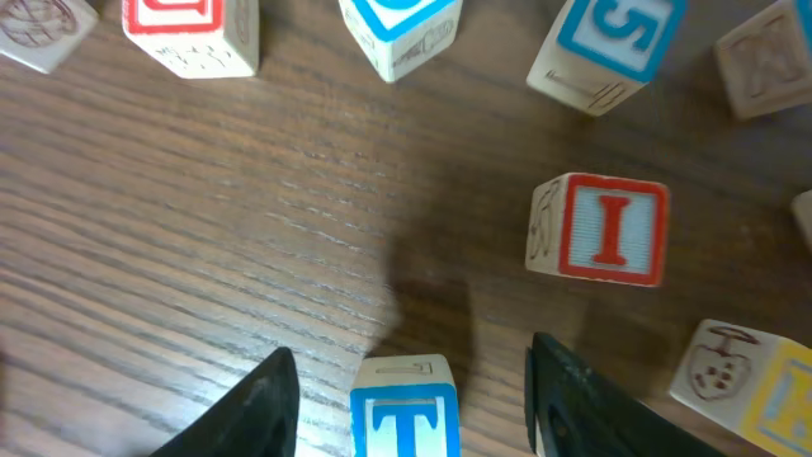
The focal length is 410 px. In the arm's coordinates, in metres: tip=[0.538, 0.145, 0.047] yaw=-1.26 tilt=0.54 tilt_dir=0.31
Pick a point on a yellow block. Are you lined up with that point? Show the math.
Yellow block: pixel (777, 423)
Where the gripper would land: (402, 341)
Offset right in the picture ≈ 0.104 m
Offset up in the picture ≈ -0.017 m
Picture right, in the arm's axes = (cos(yaw), sin(yaw)) = (cos(-1.26), sin(-1.26)) = (0.306, -0.952)
Picture up, in the arm's axes = (-sin(yaw), cos(yaw)) = (0.952, 0.306)
Move = offset right · picture right + offset up · picture up = 0.104 · (0.306, -0.952) + (-0.017) · (0.952, 0.306) = (0.016, -0.104) m
New position = tip + move = (0.538, 0.145) + (0.016, -0.104) = (0.554, 0.041) m
Length of the move = √(0.016² + (-0.104)²) = 0.105 m
Lined up (within 0.02 m)? 0.105 ≥ 0.02, so no
